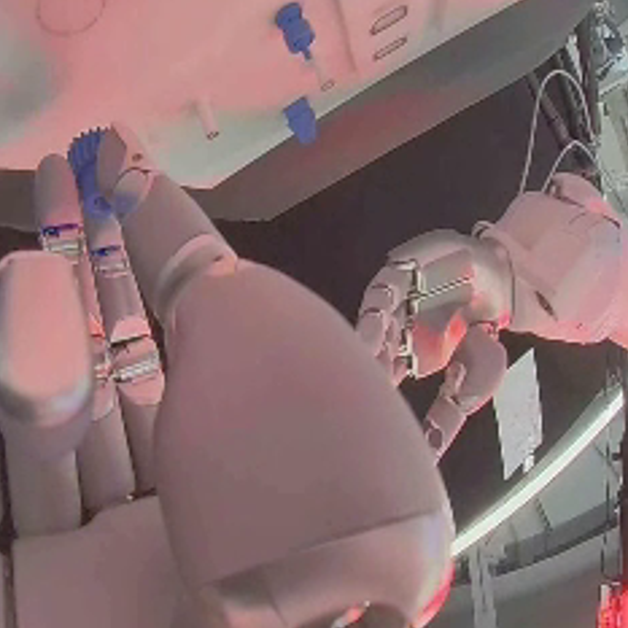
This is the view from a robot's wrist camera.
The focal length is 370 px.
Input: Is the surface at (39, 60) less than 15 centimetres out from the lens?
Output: Yes
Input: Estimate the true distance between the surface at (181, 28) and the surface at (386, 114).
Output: About 35.6 centimetres, straight-line.
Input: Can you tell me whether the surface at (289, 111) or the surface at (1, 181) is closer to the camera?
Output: The surface at (1, 181), by the look of it.
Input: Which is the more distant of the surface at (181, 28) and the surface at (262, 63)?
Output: The surface at (262, 63) is the farther one.
